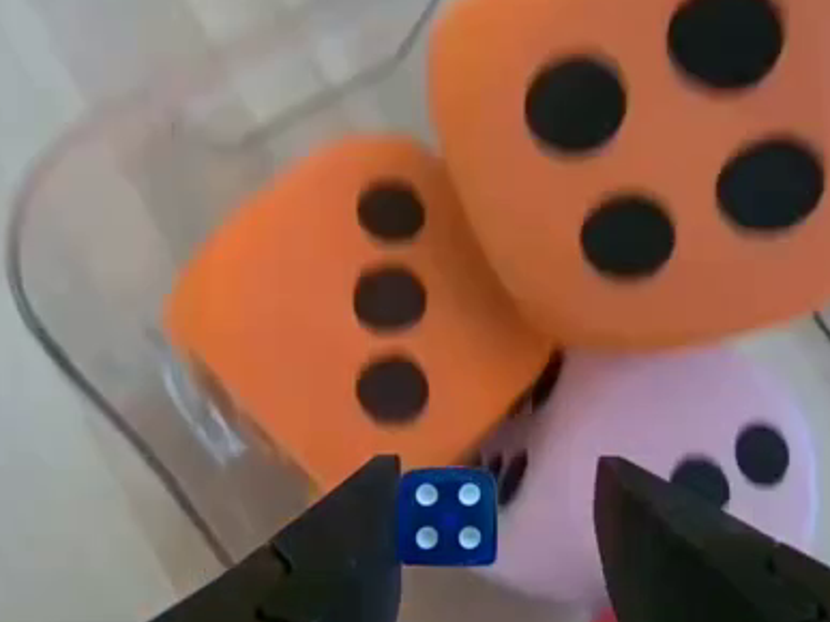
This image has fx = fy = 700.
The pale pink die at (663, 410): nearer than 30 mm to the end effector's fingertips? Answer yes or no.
no
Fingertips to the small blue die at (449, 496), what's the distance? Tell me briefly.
Around 17 mm to the small blue die at (449, 496).
